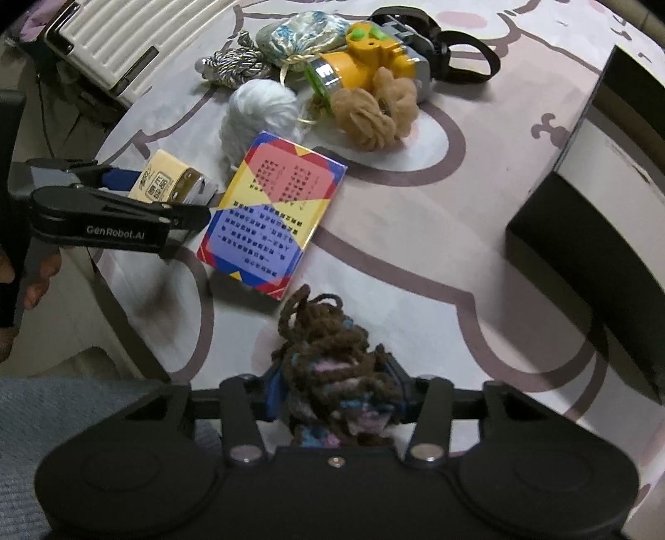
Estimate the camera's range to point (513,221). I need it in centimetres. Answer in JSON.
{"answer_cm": 15.5}

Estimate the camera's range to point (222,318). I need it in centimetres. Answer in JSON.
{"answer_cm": 19.6}

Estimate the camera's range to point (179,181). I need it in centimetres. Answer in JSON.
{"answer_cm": 17.9}

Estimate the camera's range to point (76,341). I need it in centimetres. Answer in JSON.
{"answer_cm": 45.9}

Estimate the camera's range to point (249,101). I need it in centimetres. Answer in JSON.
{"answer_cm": 15.8}

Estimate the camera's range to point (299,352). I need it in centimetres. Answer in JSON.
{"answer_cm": 12.3}

